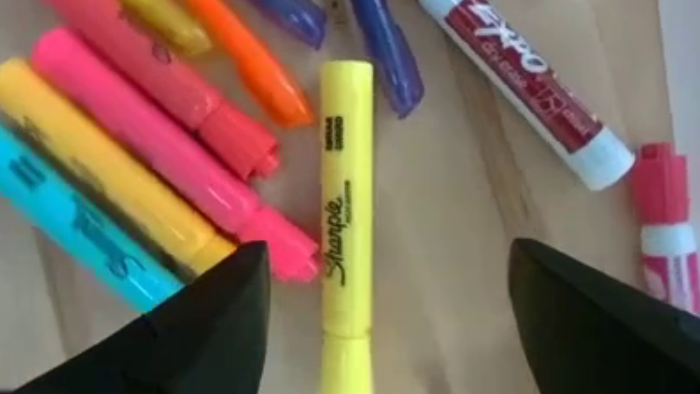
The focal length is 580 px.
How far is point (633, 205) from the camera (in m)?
0.21
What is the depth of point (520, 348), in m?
0.21
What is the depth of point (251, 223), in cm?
19.3
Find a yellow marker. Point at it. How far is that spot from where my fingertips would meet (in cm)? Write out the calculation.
Where the fingertips would meet: pixel (401, 270), depth ≈ 10.9 cm
Yellow marker: pixel (345, 234), depth ≈ 19.1 cm
Ahead = object depth − fingertip depth = 19.1 − 10.9 = 8.2 cm
Right of the fingertips ≈ -1.0 cm
Down from the fingertips ≈ 0.2 cm
Distance = √(ahead² + right² + down²) = √(8.2² + (-1.0)² + 0.2²) = 8.3 cm
